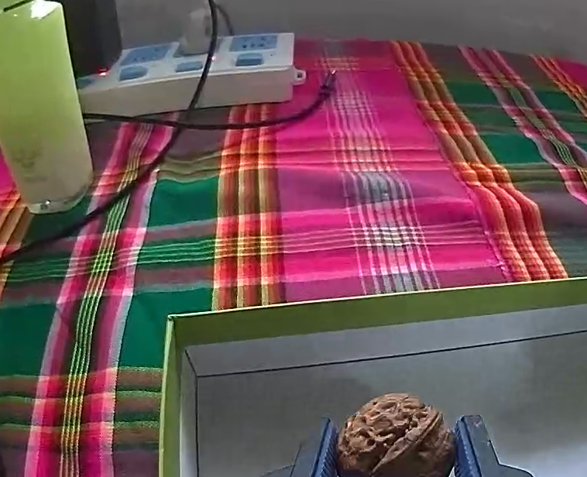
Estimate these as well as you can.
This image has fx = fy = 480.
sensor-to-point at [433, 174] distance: 24.8 cm
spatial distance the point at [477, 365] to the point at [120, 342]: 13.8 cm
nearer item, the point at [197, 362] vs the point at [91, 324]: the point at [197, 362]
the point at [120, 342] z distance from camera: 17.8 cm
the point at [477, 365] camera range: 16.1 cm
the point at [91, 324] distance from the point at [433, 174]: 18.4 cm
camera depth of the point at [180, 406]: 13.5 cm
